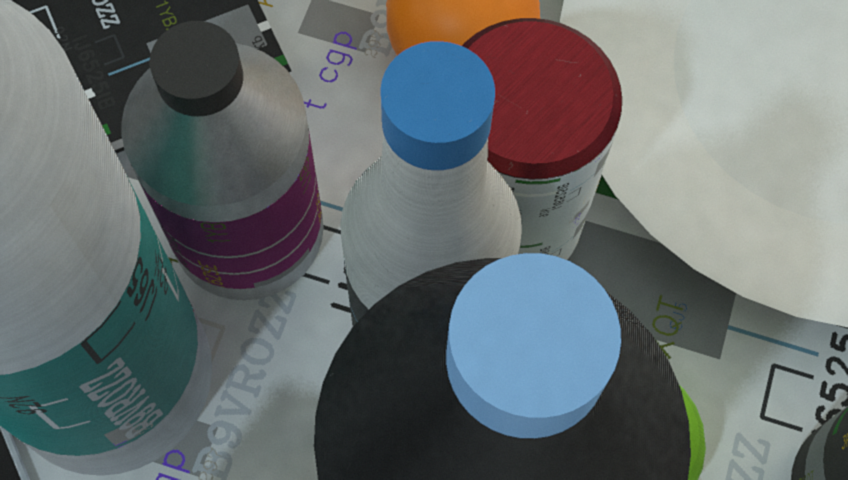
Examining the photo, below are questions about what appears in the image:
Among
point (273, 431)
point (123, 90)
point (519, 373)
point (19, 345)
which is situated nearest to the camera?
point (519, 373)

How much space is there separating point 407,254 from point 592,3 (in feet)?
0.807

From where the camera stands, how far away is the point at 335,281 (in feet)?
1.802

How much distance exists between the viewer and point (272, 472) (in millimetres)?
518

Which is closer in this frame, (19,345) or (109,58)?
(19,345)

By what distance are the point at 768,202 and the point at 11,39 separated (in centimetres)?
36.5

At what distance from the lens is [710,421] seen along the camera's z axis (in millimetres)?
528

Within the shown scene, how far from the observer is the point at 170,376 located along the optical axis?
464 millimetres

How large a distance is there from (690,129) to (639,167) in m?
0.040

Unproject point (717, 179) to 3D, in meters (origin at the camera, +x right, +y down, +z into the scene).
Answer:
(0.133, -0.027, 0.563)

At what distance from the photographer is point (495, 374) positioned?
21.3 cm

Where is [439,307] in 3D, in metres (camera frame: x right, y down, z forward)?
(0.003, 0.014, 0.261)

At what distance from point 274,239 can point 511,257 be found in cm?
28.3

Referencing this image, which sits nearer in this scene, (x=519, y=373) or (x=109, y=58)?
(x=519, y=373)

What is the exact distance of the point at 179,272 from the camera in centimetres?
55.0

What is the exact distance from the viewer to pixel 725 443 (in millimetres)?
525

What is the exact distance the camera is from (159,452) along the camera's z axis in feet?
1.684

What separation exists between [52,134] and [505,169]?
0.179 m

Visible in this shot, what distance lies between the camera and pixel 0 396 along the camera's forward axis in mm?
395

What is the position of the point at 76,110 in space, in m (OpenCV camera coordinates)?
(-0.089, -0.033, 0.318)

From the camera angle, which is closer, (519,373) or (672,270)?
(519,373)

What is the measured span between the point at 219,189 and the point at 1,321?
12.3 centimetres

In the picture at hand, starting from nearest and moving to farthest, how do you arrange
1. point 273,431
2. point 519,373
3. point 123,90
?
point 519,373 → point 273,431 → point 123,90
